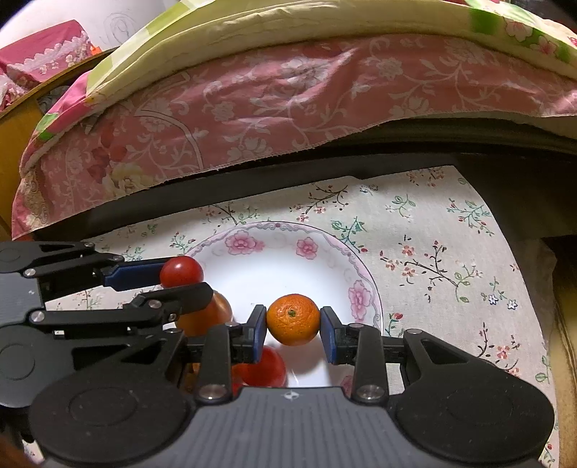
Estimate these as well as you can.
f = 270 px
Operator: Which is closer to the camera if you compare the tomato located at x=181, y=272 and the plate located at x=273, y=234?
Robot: tomato
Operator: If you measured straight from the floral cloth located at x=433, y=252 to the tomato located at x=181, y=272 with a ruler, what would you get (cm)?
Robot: 18.5
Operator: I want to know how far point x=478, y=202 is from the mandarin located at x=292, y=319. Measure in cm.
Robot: 21.3
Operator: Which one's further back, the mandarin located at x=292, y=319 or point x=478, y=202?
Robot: point x=478, y=202
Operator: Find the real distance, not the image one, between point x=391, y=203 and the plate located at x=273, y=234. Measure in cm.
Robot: 11.1
